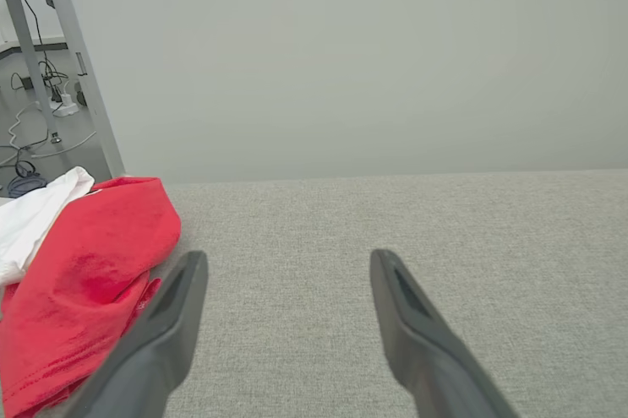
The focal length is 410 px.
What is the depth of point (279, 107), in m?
0.649
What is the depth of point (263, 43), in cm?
59.1
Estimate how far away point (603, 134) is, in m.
0.627
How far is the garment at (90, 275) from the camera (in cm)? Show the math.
Actual size ~ 18.9 cm
Opposite edges: (2, 399), (159, 181)
Size in the image = sqrt((159 - 2)**2 + (399 - 181)**2) = 269 px
Depth = focal length * actual size / size in the image = 410 * 18.9 / 269 = 28.8 cm
